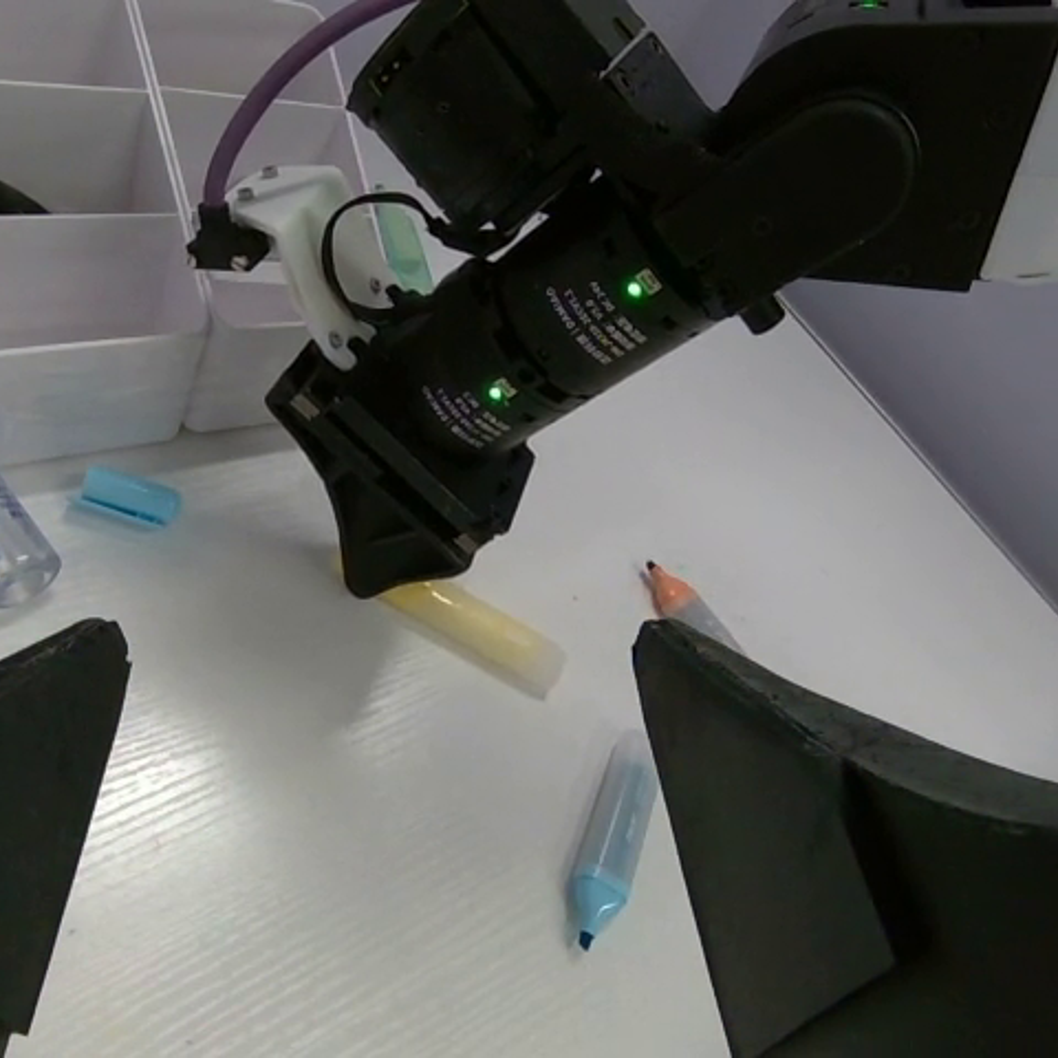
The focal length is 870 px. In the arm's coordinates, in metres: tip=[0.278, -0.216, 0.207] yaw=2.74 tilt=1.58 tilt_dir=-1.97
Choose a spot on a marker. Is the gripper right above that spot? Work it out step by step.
Marker: at (605, 871)
Spot straight below the gripper: (193, 930)
Gap right in the image ≈ 0.158 m
Gap up in the image ≈ 0.035 m
Image right, in the arm's axes = (cos(yaw), sin(yaw)) = (cos(2.74), sin(2.74)) = (-0.920, 0.391)
Image up, in the arm's axes = (-sin(yaw), cos(yaw)) = (-0.391, -0.920)
Move = gap right * image right + gap up * image up = 0.158 * (-0.920, 0.391) + 0.035 * (-0.391, -0.920) = (-0.159, 0.030) m
Goal = tip + move = (0.278, -0.216) + (-0.159, 0.030) = (0.119, -0.186) m
Length of the move = sqrt((-0.159)^2 + 0.030^2) = 0.162 m
Lined up (within 0.02 m)? 0.162 >= 0.02, so no
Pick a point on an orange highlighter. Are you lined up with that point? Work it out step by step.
Orange highlighter: at (677, 600)
Spot straight below the gripper: (193, 930)
Gap right in the image ≈ 0.221 m
Gap up in the image ≈ 0.180 m
Image right, in the arm's axes = (cos(yaw), sin(yaw)) = (cos(2.74), sin(2.74)) = (-0.920, 0.391)
Image up, in the arm's axes = (-sin(yaw), cos(yaw)) = (-0.391, -0.920)
Move = gap right * image right + gap up * image up = 0.221 * (-0.920, 0.391) + 0.180 * (-0.391, -0.920) = (-0.274, -0.079) m
Goal = tip + move = (0.278, -0.216) + (-0.274, -0.079) = (0.004, -0.295) m
Length of the move = sqrt((-0.274)^2 + (-0.079)^2) = 0.285 m
Lined up (within 0.02 m)? 0.285 >= 0.02, so no
